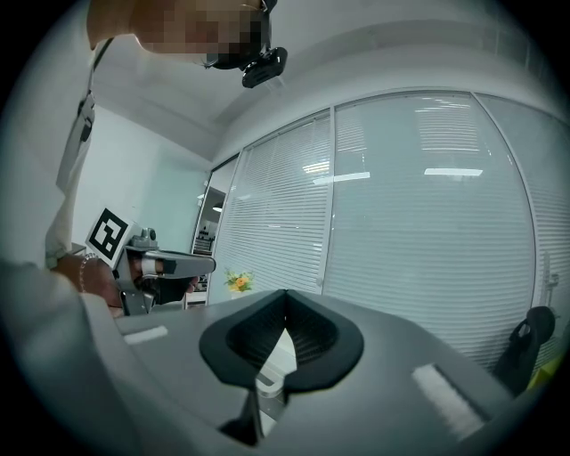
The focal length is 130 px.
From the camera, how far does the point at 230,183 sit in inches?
53.12

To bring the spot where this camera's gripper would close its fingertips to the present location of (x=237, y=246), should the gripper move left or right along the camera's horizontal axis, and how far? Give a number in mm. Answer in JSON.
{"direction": "left", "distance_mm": 376}

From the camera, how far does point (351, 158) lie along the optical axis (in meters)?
0.63

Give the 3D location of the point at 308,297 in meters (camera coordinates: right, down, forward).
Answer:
(0.017, 0.053, 0.092)

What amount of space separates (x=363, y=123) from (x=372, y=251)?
0.74m

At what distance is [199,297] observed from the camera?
187.3 cm

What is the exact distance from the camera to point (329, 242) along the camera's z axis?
0.60 m

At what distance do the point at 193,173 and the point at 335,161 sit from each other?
83.62 inches

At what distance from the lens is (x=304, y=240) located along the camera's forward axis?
0.69 metres

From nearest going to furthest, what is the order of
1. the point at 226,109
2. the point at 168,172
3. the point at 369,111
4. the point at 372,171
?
the point at 372,171, the point at 369,111, the point at 168,172, the point at 226,109

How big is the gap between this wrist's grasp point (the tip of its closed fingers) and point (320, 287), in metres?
0.54

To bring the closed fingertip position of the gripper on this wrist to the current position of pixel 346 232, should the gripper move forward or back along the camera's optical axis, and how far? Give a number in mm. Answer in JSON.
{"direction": "forward", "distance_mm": 457}

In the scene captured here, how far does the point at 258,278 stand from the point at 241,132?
1924 mm

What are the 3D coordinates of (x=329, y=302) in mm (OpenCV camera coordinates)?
(31, 53, 83)

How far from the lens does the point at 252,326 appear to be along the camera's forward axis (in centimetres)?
6.8

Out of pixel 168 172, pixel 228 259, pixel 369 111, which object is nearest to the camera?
pixel 369 111

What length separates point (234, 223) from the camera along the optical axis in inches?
44.61

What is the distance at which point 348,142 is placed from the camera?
2.150ft

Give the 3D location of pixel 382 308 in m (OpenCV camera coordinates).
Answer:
(0.368, 0.315, 0.398)

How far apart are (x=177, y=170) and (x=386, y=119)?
245.9 centimetres

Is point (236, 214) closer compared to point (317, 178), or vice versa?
point (317, 178)

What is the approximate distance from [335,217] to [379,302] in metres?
0.41

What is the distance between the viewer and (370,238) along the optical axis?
496 millimetres

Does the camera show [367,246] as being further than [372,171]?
No

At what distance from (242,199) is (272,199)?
38.0 cm

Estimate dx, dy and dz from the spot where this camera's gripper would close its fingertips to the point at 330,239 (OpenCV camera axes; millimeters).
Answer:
(215, 8, 493)

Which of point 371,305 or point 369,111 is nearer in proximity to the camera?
point 371,305
